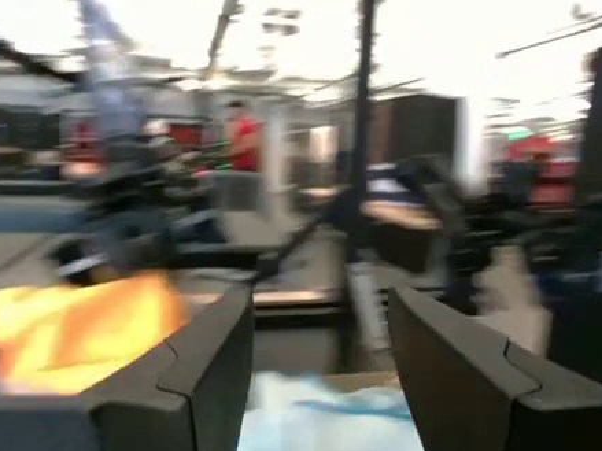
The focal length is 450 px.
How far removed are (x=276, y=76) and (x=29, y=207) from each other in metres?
4.003

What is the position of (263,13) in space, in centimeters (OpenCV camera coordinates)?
(-37.9, -214.4, 445.7)

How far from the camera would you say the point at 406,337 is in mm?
93

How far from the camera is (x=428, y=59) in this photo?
4385mm

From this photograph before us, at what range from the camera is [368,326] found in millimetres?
714

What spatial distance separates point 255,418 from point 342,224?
491 mm

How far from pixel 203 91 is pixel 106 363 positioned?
14.867 ft

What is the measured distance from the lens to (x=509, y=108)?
14.473 ft

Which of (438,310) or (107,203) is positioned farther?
(107,203)

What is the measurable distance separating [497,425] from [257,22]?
16.080 ft

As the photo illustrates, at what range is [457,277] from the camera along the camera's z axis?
857 millimetres

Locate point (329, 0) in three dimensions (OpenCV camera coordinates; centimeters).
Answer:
(28.3, -225.8, 446.1)

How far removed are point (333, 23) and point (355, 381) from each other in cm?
465.8

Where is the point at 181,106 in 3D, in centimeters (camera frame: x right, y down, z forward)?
(-124.0, -123.5, 454.8)

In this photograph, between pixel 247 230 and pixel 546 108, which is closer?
pixel 247 230

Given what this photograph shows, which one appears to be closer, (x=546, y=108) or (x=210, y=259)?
(x=210, y=259)

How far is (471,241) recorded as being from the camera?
2.680 ft

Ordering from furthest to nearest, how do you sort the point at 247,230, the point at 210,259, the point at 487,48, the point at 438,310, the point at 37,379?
the point at 487,48 → the point at 247,230 → the point at 210,259 → the point at 37,379 → the point at 438,310

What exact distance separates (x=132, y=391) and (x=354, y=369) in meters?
0.595

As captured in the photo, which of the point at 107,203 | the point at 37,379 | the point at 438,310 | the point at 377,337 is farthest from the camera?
the point at 377,337

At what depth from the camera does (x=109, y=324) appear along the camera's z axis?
0.425 meters

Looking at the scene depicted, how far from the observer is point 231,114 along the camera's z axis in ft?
15.274

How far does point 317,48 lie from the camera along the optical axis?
15.061ft
